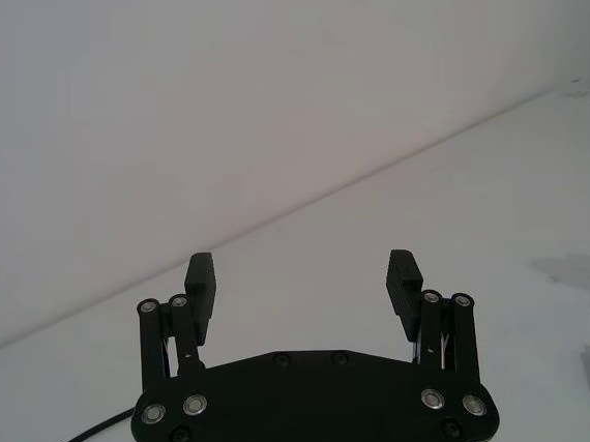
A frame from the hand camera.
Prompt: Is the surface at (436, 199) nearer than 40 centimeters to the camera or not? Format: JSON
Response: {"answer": false}

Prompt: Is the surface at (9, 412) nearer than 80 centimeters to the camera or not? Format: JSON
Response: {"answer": true}

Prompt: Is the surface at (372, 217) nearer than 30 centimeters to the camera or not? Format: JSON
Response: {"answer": false}

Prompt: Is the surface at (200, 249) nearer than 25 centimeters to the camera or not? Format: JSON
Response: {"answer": false}

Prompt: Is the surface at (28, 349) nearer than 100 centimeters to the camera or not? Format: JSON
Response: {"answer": true}

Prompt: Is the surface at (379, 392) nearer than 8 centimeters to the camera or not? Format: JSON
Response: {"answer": false}

